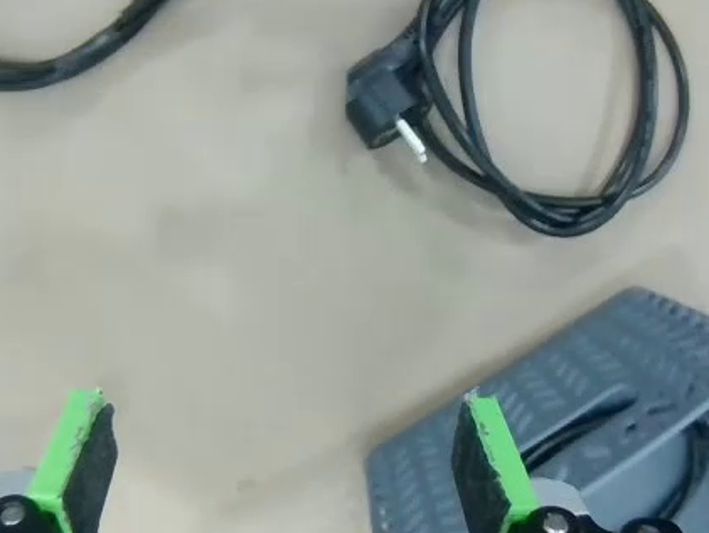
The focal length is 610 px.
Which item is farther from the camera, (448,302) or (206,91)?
(448,302)

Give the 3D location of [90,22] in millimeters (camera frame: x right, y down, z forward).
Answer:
(-131, -120, 268)

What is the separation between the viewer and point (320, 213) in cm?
30.5

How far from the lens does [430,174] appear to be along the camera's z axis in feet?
1.00

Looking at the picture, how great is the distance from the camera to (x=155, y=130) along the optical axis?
0.29 meters

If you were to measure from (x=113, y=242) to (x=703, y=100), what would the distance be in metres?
0.34

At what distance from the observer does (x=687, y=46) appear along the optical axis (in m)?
0.30

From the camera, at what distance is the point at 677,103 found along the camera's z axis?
308 millimetres

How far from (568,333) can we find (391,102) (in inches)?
6.58

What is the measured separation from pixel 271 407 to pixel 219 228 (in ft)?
0.34

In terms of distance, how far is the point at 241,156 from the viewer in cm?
29.4

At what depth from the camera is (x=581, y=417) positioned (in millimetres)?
271

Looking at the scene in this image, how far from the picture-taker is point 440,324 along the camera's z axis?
0.33 metres

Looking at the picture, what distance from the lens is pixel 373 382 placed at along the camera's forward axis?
33.2cm

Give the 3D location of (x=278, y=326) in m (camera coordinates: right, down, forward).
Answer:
(-0.039, 0.031, 0.318)

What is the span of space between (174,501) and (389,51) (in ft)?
0.92

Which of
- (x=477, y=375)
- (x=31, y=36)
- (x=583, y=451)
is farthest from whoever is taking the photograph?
(x=477, y=375)

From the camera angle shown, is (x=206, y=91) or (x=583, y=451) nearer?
(x=583, y=451)

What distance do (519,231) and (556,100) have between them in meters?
0.07

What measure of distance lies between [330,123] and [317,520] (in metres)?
0.23

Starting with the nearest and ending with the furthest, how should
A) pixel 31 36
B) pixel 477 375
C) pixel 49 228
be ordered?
pixel 31 36 < pixel 49 228 < pixel 477 375

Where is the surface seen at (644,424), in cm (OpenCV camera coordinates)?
(11.9, 6.5, 22.8)

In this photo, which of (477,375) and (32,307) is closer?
(32,307)
